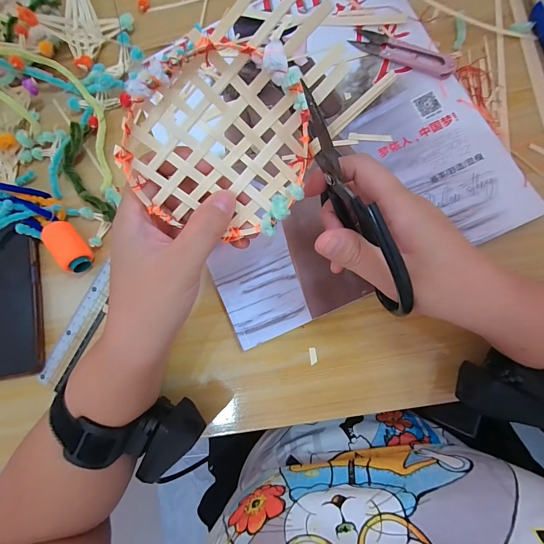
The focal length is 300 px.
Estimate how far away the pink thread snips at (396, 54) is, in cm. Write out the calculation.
Edges: (357, 34), (455, 68)
Actual size ≈ 9.9 cm
Apparent size = √((455 - 357)² + (68 - 34)²) = 104 px
Distance from the camera = focal length × actual size / apparent size = 300 × 9.9 / 104 = 28.6 cm
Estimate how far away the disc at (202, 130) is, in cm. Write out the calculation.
Edges: (223, 35), (223, 239)
Actual size ≈ 11.7 cm
Apparent size = 239 - 35 = 204 px
Distance from the camera = focal length × actual size / apparent size = 300 × 11.7 / 204 = 17.2 cm
